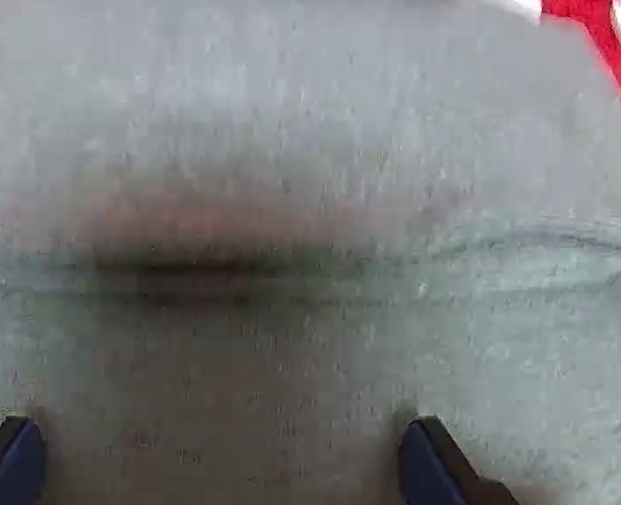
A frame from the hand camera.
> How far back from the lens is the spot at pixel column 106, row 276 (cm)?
12
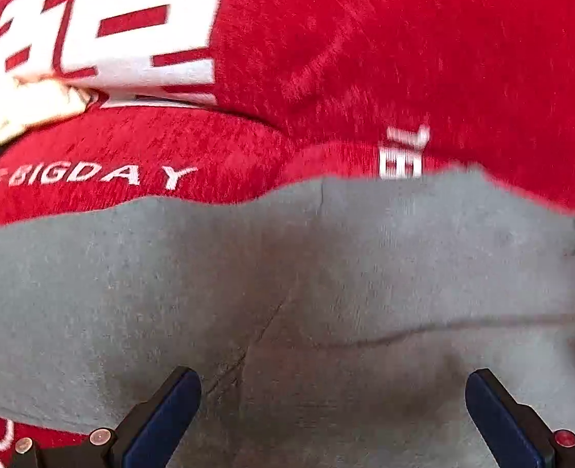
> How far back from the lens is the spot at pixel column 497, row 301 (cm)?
14
